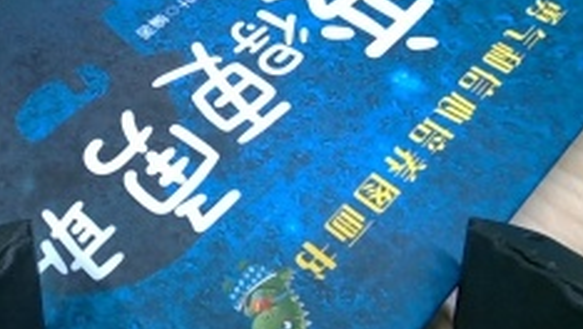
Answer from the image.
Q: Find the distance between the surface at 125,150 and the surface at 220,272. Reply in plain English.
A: That's roughly 3.3 centimeters.
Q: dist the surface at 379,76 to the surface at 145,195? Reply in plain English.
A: 5.6 centimeters or so.
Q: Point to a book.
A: 175,98
